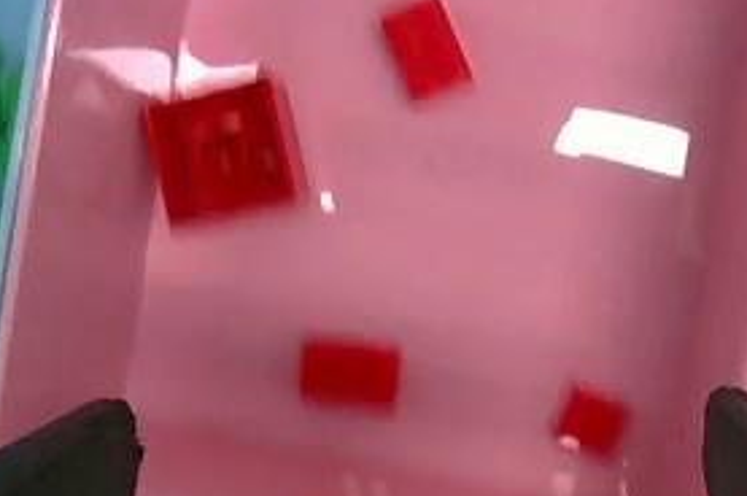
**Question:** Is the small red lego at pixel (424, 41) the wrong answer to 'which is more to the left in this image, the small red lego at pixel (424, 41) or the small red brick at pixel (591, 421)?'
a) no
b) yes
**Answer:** a

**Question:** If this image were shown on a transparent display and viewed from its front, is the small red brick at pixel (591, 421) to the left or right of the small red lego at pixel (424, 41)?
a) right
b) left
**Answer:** a

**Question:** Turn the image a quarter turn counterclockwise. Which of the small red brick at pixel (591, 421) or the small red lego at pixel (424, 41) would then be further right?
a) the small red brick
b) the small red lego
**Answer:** a

